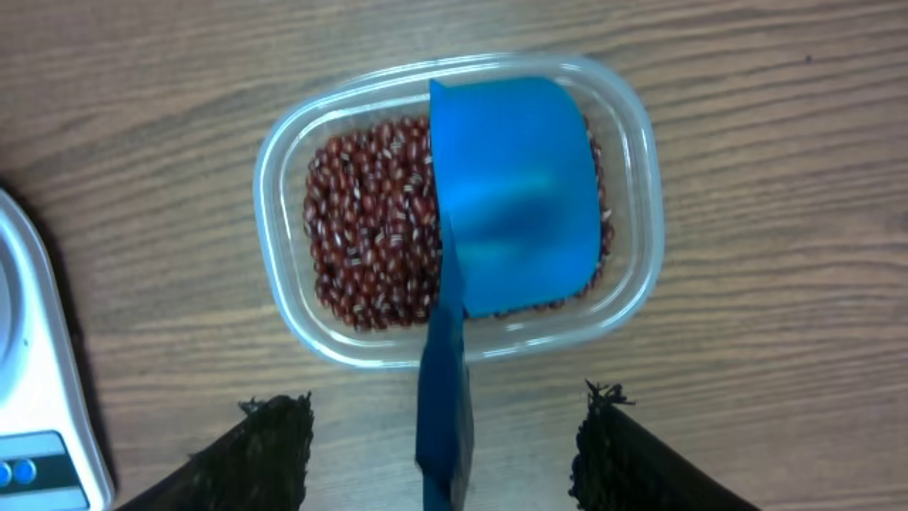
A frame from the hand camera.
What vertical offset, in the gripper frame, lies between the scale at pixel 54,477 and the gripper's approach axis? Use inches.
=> Down 6.0 inches
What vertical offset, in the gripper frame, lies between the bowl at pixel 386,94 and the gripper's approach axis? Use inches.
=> Up 2.1 inches
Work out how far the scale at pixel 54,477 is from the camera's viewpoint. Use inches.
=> ~10.2 inches
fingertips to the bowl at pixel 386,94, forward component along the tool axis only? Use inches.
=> ~4.6 inches
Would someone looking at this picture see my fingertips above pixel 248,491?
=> Yes
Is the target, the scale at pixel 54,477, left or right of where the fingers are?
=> Left
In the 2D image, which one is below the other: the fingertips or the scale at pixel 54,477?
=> The scale at pixel 54,477
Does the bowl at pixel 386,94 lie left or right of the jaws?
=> Left
